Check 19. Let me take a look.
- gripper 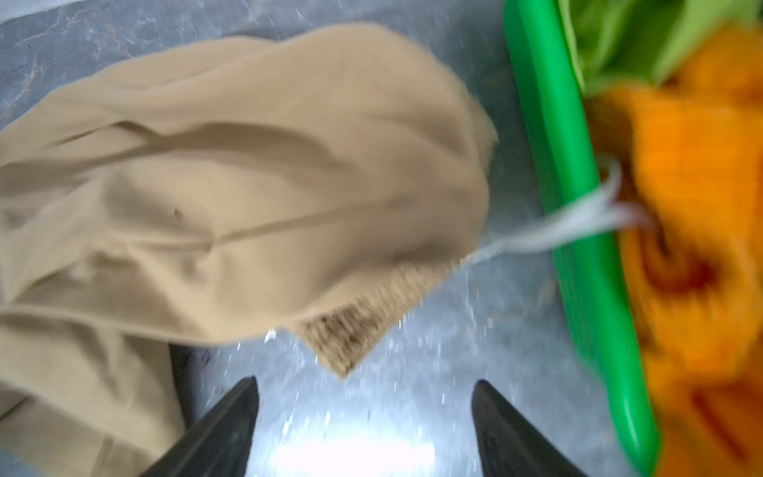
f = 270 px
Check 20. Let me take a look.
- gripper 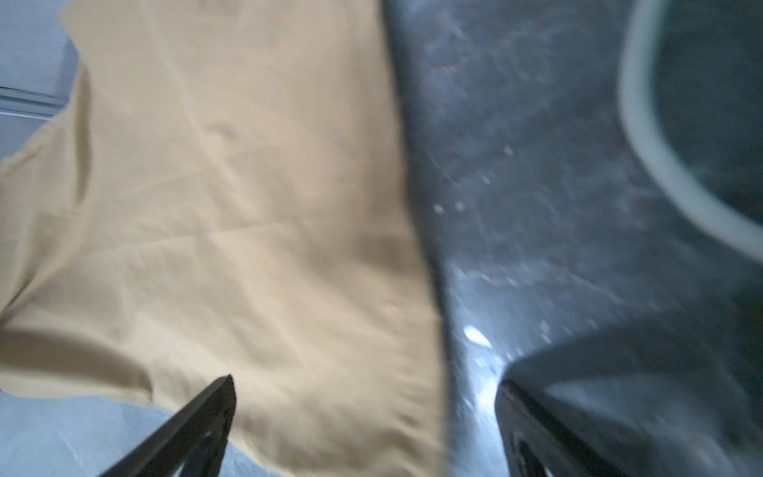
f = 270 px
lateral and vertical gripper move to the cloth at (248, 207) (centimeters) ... left: 6.0, up: 3.8
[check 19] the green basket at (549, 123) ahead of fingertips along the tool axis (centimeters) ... 7.6
